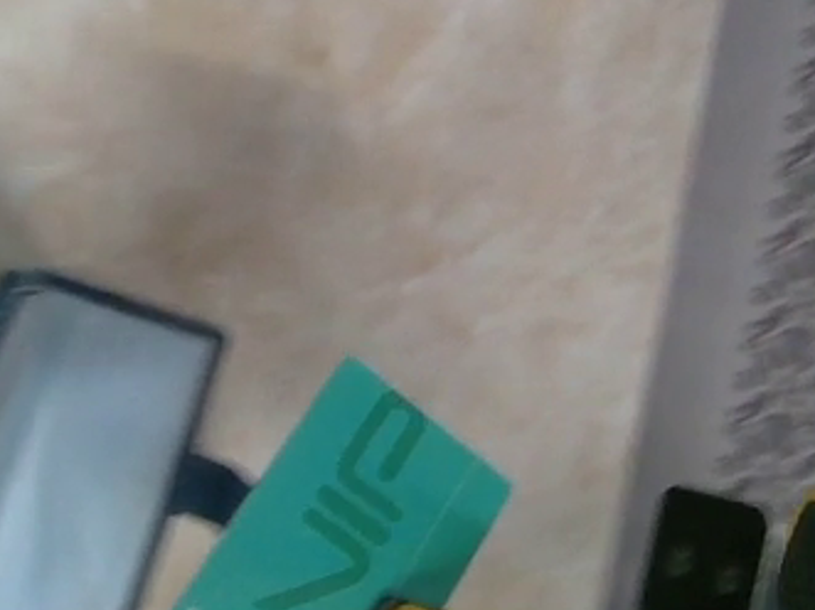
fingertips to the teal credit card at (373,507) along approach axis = 0.093 metres.
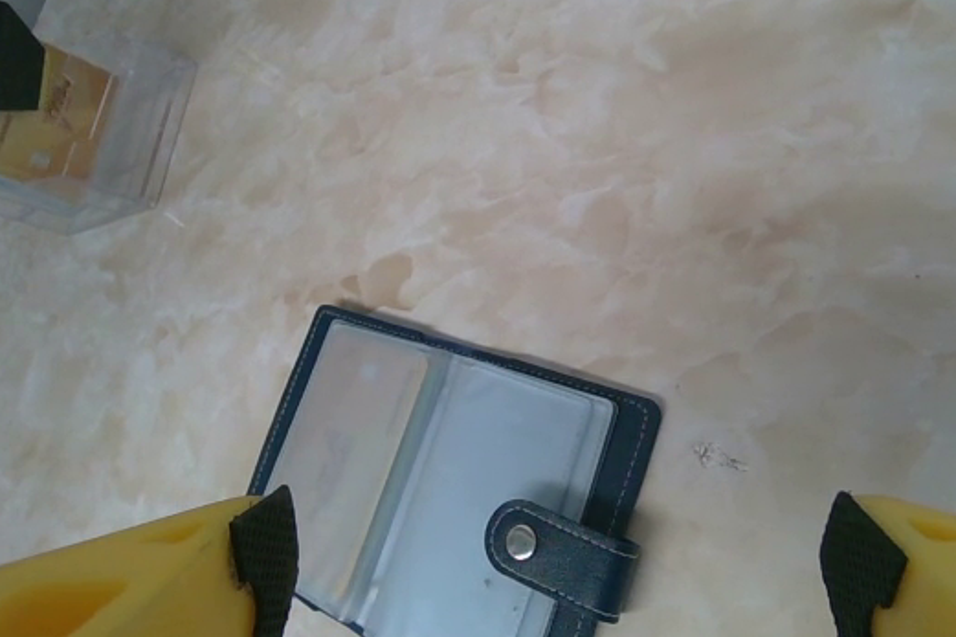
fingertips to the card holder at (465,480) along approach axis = 0.113 metres.
